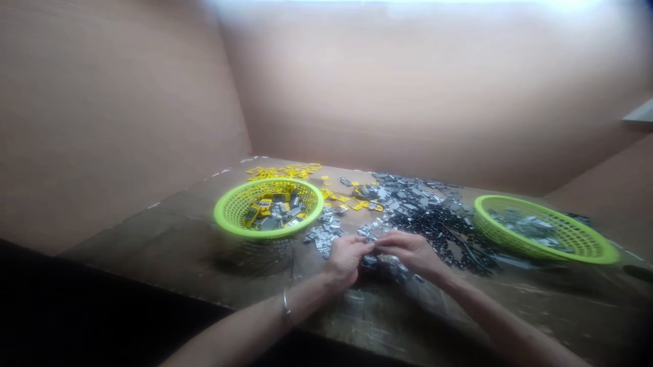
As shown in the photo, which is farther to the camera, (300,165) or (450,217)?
(300,165)

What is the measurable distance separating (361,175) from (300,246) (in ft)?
1.41

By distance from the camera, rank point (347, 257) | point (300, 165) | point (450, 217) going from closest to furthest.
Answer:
point (347, 257) → point (450, 217) → point (300, 165)

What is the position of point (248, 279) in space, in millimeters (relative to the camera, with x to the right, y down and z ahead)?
(-141, 222, 275)

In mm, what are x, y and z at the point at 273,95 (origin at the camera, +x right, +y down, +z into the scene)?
(-204, -417, 579)

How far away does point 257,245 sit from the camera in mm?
336

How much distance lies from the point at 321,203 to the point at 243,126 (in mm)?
554

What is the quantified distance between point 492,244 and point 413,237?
0.976 feet

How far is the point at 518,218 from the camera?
448 mm

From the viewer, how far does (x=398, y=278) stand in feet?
0.96

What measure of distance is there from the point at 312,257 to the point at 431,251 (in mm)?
212

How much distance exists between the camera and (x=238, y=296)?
0.834 ft

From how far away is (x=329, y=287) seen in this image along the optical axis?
216mm

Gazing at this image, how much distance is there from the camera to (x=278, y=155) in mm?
725

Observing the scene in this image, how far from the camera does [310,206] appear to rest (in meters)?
0.44

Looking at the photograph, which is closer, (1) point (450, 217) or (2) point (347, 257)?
(2) point (347, 257)

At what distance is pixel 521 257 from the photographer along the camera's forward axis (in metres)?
0.37

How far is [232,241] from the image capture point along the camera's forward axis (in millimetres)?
343

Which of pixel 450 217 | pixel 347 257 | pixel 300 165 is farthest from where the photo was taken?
pixel 300 165

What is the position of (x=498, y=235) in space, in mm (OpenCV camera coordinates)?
(381, 159, 362)

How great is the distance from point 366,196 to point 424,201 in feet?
0.57

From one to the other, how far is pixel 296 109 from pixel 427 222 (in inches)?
25.68

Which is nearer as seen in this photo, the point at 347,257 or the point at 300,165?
the point at 347,257
